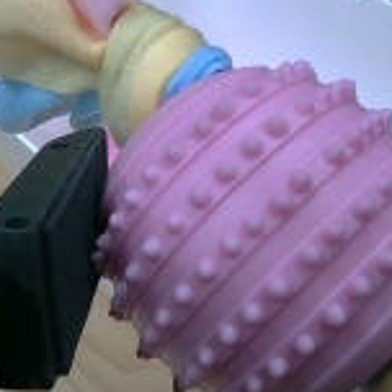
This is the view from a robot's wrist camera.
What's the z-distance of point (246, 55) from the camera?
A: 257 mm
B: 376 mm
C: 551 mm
B
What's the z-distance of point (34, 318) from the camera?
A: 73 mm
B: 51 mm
A
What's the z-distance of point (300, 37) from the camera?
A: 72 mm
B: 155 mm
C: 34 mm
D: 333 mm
D
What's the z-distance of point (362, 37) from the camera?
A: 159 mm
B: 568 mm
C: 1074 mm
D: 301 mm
D
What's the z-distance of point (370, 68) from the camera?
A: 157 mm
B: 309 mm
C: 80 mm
B
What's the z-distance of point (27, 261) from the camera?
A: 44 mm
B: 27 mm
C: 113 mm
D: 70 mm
D
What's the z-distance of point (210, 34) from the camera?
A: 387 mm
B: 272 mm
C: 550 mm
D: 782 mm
A
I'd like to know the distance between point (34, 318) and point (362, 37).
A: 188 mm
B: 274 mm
B
